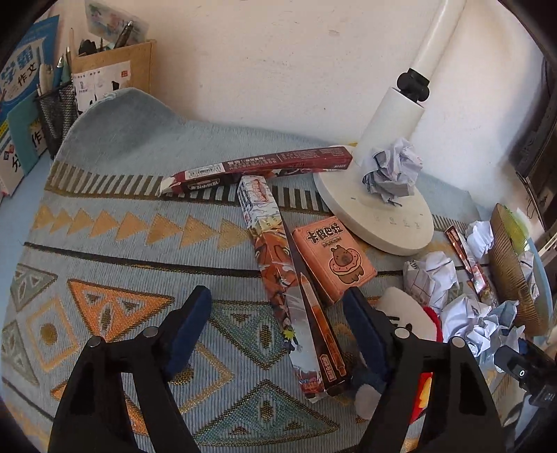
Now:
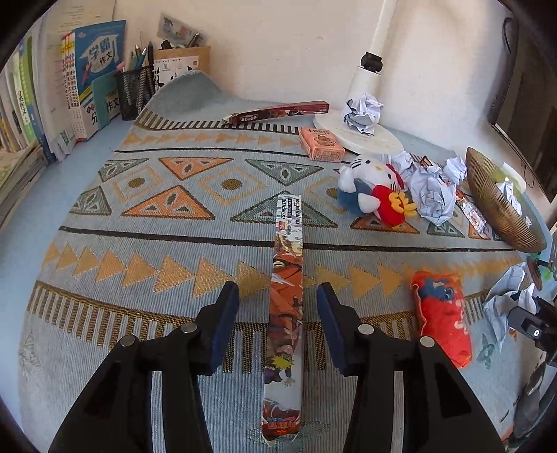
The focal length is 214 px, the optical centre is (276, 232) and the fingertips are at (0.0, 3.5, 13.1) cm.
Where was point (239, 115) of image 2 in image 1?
[186, 183]
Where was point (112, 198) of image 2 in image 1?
[32, 356]
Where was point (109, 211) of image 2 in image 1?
[36, 381]
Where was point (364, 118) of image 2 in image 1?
[399, 187]
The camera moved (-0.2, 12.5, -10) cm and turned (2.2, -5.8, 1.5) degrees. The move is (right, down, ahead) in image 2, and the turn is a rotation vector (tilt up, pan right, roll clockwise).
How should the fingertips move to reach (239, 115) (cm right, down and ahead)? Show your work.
In image 1: (186, 183)
Lens distortion: too large to triangulate
Depth ≈ 25.5 cm
Right of the camera ≈ -4.9 cm
Down from the camera ≈ -15.7 cm
Offset = (right, down, depth) − fingertips = (-4.9, -15.7, 25.5) − (0.0, 3.5, 13.1) = (-4.9, -19.2, 12.4) cm
Between the fingers? no
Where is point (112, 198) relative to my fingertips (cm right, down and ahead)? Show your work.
In image 1: (32, 356)
Lens distortion: too large to triangulate
Depth ≈ 16.1 cm
Right of the camera ≈ -15.8 cm
Down from the camera ≈ -3.3 cm
Offset = (right, down, depth) − fingertips = (-15.8, -3.3, 16.1) − (0.0, 3.5, 13.1) = (-15.8, -6.8, 3.0) cm
Between the fingers? no
